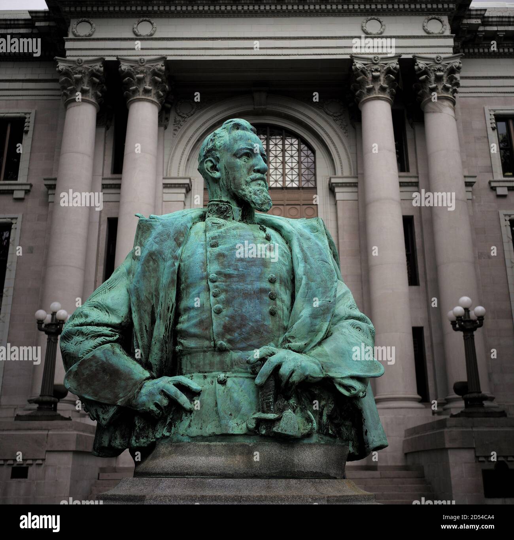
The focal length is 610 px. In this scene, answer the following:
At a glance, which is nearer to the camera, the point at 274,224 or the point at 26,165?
the point at 274,224

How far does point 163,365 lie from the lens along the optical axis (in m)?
2.84

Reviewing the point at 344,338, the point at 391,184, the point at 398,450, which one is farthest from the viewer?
the point at 391,184

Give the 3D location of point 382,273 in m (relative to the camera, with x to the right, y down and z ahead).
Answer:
(3.96, 0.10, 19.19)

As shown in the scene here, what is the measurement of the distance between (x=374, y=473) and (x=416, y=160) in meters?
12.3

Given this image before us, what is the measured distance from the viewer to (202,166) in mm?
3307

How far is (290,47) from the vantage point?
850 inches

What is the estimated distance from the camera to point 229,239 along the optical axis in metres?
3.05

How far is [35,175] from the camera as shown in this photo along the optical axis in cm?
2291

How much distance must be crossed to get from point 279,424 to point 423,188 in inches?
823

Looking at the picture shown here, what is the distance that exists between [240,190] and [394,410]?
15.5 m

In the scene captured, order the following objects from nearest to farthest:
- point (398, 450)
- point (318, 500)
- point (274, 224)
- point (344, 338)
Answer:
point (318, 500), point (344, 338), point (274, 224), point (398, 450)

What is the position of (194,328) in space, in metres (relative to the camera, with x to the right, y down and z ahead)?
(-0.29, 0.27, 2.85)

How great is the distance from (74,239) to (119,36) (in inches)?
301

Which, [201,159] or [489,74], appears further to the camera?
[489,74]

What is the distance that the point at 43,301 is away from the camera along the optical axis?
1903 centimetres

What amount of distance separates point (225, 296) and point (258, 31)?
68.3 feet

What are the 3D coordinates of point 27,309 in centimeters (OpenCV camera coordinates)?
(-799, 139, 2122)

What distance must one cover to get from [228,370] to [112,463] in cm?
1549

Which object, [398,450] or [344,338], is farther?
[398,450]

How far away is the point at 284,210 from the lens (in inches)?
898

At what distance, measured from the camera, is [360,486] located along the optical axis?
13320 millimetres

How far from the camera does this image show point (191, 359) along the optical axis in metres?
2.82
